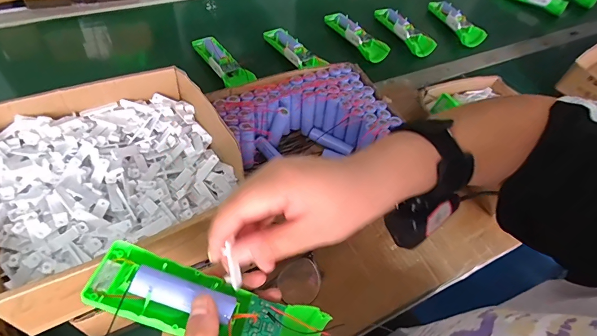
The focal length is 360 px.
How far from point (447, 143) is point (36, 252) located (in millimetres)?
330

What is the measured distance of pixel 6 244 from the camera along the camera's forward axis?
0.290 m

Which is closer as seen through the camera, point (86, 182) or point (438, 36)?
point (86, 182)

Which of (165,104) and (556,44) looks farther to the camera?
(556,44)

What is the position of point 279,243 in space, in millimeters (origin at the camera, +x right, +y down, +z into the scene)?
(-12, 47, 226)

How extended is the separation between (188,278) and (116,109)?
0.229 meters

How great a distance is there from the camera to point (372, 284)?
1.361 ft

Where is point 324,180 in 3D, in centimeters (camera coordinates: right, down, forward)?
(1.6, 0.8, 22.8)

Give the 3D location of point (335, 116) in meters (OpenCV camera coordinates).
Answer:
(0.051, -0.072, 0.497)

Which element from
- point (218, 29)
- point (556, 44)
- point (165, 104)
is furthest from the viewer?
point (218, 29)

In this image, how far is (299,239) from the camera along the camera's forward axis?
22.7cm

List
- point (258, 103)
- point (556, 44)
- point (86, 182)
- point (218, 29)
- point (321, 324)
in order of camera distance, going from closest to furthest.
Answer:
point (321, 324) → point (86, 182) → point (258, 103) → point (556, 44) → point (218, 29)

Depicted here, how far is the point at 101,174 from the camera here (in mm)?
331

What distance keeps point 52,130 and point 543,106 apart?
1.486 ft

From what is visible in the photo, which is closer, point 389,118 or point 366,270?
point 366,270

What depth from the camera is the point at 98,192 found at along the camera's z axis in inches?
12.57

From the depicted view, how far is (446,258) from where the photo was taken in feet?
1.433

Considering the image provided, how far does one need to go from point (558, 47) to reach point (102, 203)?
3.158 ft

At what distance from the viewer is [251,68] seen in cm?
110.7

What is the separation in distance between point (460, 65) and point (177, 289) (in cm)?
67.0

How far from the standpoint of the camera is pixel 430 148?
0.270 meters

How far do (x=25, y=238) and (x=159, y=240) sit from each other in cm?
11.2

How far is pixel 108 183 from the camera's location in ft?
1.091
